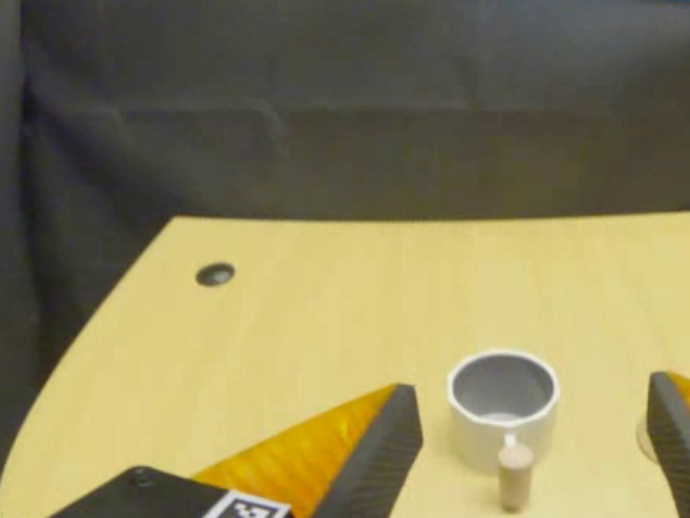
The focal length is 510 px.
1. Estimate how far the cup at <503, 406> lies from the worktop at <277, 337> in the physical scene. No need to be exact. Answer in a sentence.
Going straight from the worktop at <277, 337> to the cup at <503, 406> covers 27 cm.
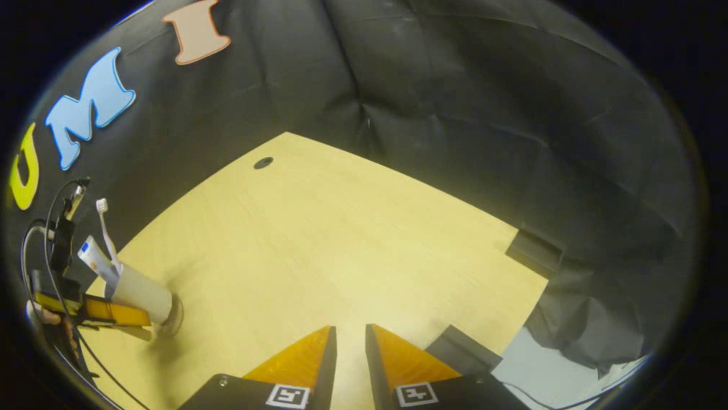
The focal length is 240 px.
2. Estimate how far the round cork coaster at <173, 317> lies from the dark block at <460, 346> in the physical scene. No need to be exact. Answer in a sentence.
Going straight from the dark block at <460, 346> to the round cork coaster at <173, 317> covers 40 cm.
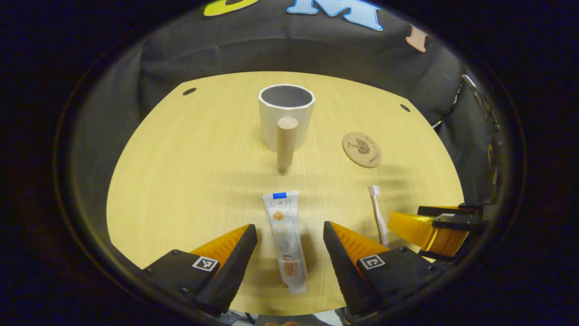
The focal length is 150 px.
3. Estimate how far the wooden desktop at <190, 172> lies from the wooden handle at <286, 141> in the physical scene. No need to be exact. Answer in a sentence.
Going straight from the wooden handle at <286, 141> to the wooden desktop at <190, 172> covers 19 cm.
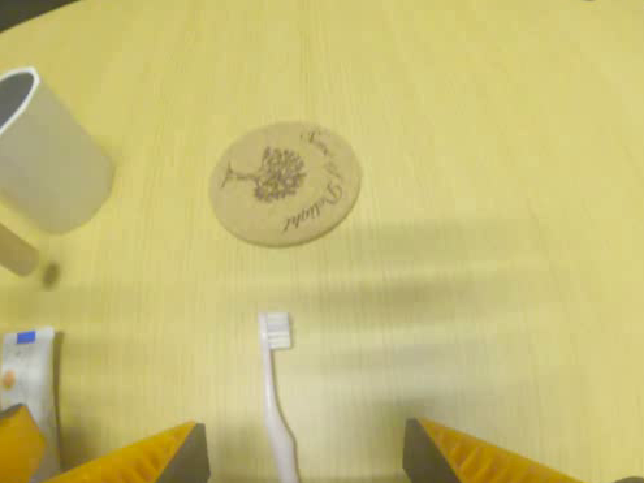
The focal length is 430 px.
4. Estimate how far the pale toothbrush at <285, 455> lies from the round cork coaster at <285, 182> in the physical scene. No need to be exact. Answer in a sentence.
Going straight from the round cork coaster at <285, 182> to the pale toothbrush at <285, 455> covers 19 cm.
